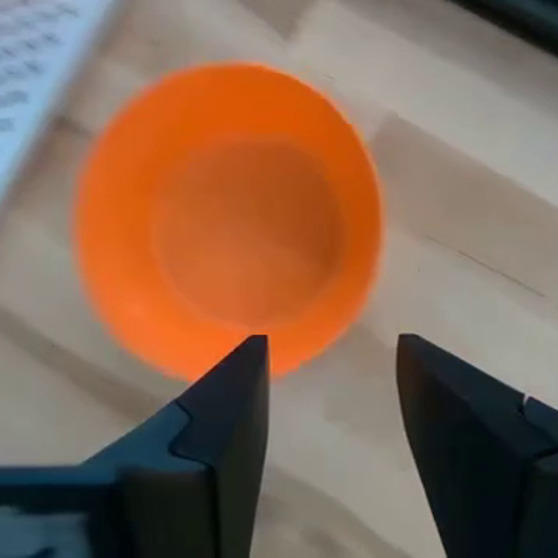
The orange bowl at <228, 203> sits 14cm from the gripper's fingertips.
